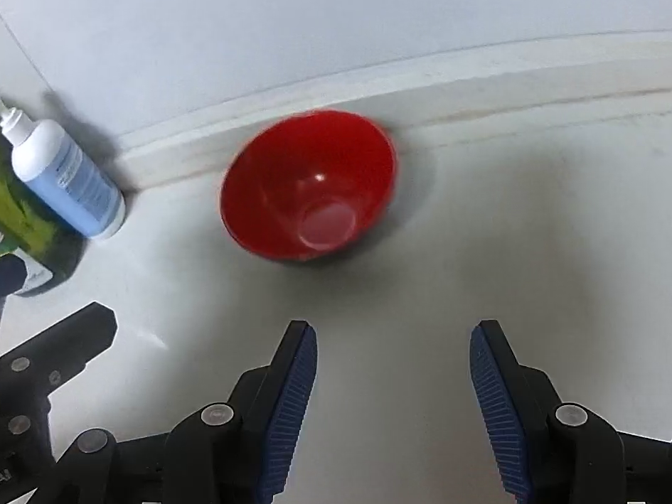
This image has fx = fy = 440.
> Before I do anything, I need to know how wide the red bowl at column 308, row 185 is. [centimeters]
11.9 centimetres.
> What depth does the camera see the red bowl at column 308, row 185 at? [centimeters]
32.4 centimetres.
